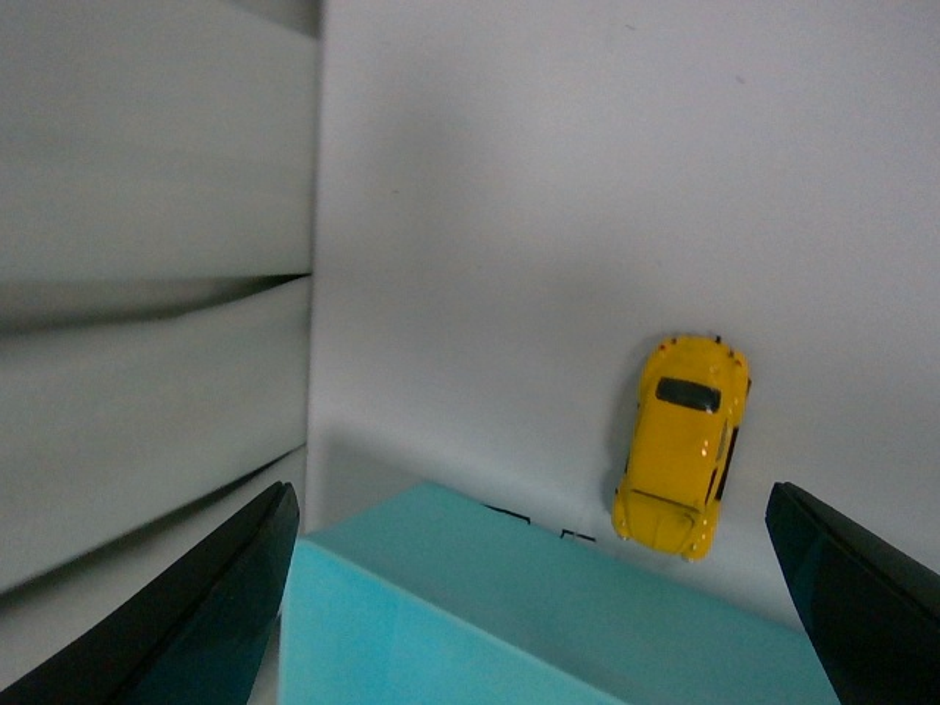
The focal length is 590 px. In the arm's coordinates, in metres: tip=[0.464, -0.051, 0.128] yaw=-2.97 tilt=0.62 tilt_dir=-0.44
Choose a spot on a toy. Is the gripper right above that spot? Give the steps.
Toy: at (683, 445)
Where the gripper would land: (691, 349)
Offset right in the picture ≈ 0.004 m
Offset up in the picture ≈ -0.037 m
Picture right, in the arm's axes = (cos(yaw), sin(yaw)) = (cos(-2.97), sin(-2.97)) = (-0.985, -0.171)
Picture up, in the arm's axes = (-sin(yaw), cos(yaw)) = (0.171, -0.985)
Move = offset right × picture right + offset up × picture up = 0.004 × (-0.985, -0.171) + (-0.037) × (0.171, -0.985) = (-0.010, 0.036) m
New position = tip + move = (0.464, -0.051) + (-0.010, 0.036) = (0.454, -0.015) m
Distance to move = √((-0.010)² + 0.036²) = 0.037 m
Lined up (within 0.02 m)? 0.037 ≥ 0.02, so no
